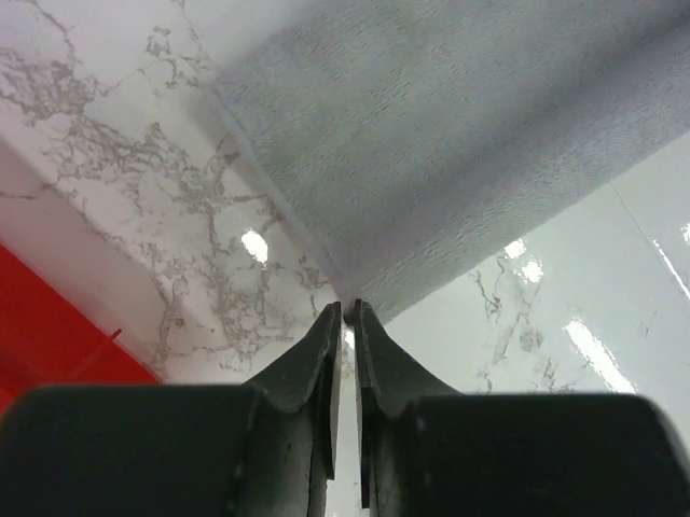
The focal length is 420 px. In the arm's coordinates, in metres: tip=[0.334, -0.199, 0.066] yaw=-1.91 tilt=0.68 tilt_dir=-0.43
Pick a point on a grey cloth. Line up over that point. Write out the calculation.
Grey cloth: at (431, 151)
Going straight down, the gripper lands at: (340, 280)
Error right in the picture ≈ 0.041 m
Error up in the picture ≈ 0.057 m
Picture right, in the arm's axes = (cos(yaw), sin(yaw)) = (cos(-1.91), sin(-1.91)) = (-0.333, -0.943)
Picture up, in the arm's axes = (-sin(yaw), cos(yaw)) = (0.943, -0.333)
Move = error right · picture right + error up · picture up = 0.041 · (-0.333, -0.943) + 0.057 · (0.943, -0.333) = (0.040, -0.058) m
New position = tip + move = (0.334, -0.199) + (0.040, -0.058) = (0.374, -0.257) m
Distance to move = √(0.040² + (-0.058)²) = 0.070 m
Lined up before the move (within 0.02 m)? 0.070 ≥ 0.02, so no
